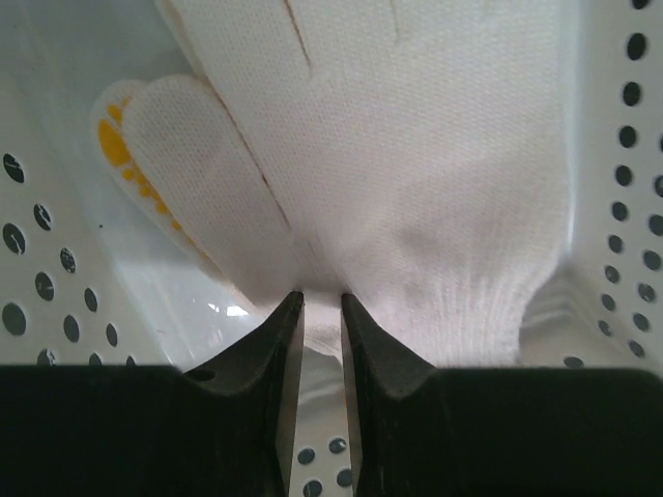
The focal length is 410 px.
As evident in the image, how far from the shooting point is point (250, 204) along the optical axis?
13.4cm

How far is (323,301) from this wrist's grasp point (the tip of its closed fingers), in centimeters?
0.1

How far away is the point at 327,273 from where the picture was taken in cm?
14.6

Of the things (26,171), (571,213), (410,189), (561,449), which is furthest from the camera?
(571,213)

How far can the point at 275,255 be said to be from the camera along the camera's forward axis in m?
0.14

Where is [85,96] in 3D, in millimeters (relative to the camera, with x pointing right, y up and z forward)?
(-73, 48, 123)

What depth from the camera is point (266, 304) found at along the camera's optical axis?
15.2 centimetres

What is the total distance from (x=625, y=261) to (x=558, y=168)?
2.07 inches

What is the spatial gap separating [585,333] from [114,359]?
0.668 feet

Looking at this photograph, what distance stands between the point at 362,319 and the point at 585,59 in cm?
11.9

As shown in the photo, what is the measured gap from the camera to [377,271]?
0.15m

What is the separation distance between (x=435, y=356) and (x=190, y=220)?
0.11 metres

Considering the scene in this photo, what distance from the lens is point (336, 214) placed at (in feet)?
0.46

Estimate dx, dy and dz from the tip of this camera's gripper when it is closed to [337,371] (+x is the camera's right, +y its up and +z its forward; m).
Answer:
(0.007, -0.038, 0.042)

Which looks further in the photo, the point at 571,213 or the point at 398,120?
the point at 571,213

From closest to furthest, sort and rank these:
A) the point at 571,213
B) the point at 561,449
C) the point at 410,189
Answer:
the point at 561,449 < the point at 410,189 < the point at 571,213

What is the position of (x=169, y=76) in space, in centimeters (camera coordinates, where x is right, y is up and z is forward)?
(-4.5, 5.1, 11.7)

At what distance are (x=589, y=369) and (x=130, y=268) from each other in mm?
149

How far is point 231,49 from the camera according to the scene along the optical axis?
114mm

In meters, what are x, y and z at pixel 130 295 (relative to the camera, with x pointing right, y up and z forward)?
(-0.074, -0.017, 0.154)

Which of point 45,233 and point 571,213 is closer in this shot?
point 45,233

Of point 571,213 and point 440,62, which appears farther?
point 571,213

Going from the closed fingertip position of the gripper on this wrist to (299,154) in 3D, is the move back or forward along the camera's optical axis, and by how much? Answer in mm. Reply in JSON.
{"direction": "back", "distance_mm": 20}

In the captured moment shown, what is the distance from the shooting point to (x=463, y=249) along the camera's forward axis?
5.88 inches

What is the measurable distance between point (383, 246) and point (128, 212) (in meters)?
0.09

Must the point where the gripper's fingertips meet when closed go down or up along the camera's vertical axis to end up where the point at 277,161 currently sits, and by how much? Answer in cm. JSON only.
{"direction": "up", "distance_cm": 4.8}

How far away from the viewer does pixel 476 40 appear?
0.404 ft
